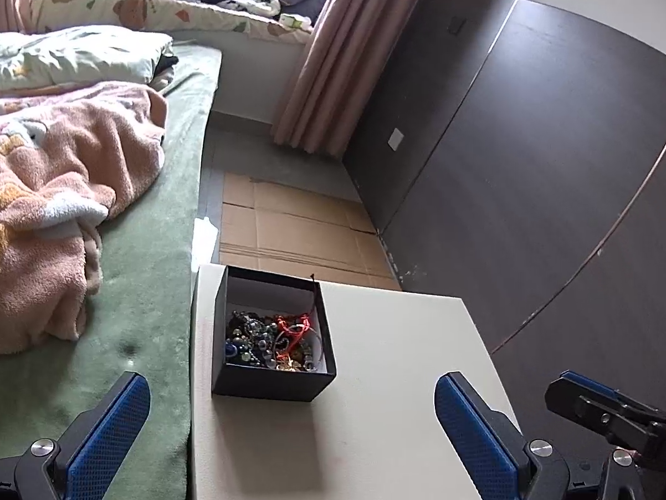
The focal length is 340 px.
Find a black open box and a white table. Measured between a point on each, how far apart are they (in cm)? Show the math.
Black open box: at (271, 386), depth ≈ 29.8 cm
White table: at (399, 417), depth ≈ 35.3 cm
Offset across the image ≈ 15.4 cm
Depth offset = 35.3 - 29.8 = 5.5 cm
Straight-line distance = sqrt(offset across the image^2 + depth offset^2) = sqrt(15.4^2 + 5.5^2) = 16.4 cm
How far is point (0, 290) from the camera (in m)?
0.215
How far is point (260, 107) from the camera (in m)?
1.680
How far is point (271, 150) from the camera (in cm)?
172.9
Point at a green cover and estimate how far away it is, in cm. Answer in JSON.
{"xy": [155, 278], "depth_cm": 37.1}
